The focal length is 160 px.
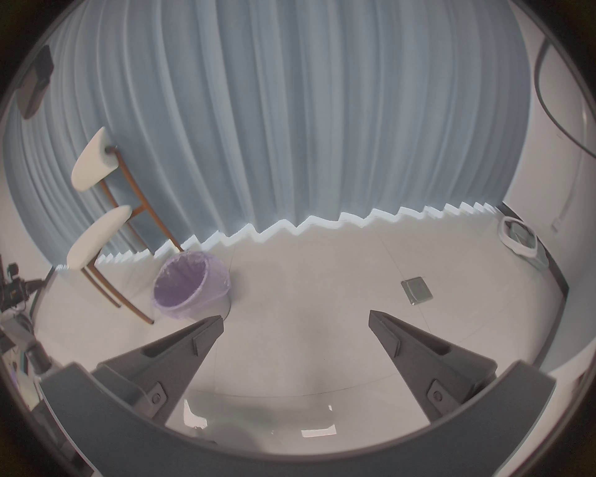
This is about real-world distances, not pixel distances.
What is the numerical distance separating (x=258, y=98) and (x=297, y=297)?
2.608 ft

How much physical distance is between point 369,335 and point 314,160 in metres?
0.72

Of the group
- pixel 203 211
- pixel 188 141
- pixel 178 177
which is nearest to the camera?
pixel 188 141

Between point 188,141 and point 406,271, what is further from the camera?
point 406,271

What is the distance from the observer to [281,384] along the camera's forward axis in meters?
0.38

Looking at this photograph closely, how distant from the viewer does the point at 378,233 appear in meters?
0.86

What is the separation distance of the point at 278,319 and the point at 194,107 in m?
0.88

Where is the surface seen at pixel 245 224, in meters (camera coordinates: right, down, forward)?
(-0.314, -0.088, 0.932)

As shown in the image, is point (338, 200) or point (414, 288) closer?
point (414, 288)

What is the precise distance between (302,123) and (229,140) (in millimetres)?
303

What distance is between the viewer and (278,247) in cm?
81.4

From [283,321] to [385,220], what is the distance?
2.760 ft

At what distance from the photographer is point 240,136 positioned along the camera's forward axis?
562mm

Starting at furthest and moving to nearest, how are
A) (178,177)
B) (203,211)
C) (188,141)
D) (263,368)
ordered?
(203,211), (178,177), (188,141), (263,368)

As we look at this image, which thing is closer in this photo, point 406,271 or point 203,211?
point 406,271

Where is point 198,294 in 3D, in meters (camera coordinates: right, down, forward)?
(-0.294, 0.164, 0.415)

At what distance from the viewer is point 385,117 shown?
0.55 metres

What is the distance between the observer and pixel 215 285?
471 mm

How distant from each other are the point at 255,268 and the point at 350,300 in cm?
44.1

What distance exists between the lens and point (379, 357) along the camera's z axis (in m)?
0.42

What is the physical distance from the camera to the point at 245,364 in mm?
419

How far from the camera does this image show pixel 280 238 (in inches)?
34.02

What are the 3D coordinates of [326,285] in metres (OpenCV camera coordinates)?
(0.121, 0.191, 0.642)
